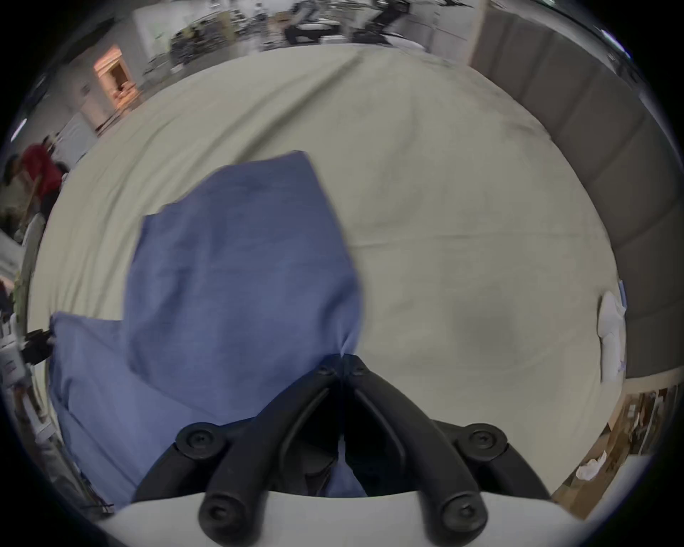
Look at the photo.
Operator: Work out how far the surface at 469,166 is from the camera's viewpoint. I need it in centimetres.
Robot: Approx. 16.2 cm.
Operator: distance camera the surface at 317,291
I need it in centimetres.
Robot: Approx. 12.3 cm.
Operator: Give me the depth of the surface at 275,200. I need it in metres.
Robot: Approx. 0.143 m.
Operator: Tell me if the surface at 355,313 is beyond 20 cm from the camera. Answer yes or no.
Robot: No.
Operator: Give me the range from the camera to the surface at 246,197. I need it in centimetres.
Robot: Approx. 14.4 cm.
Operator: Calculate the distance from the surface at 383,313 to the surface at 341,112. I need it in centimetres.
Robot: Approx. 21.2 cm.
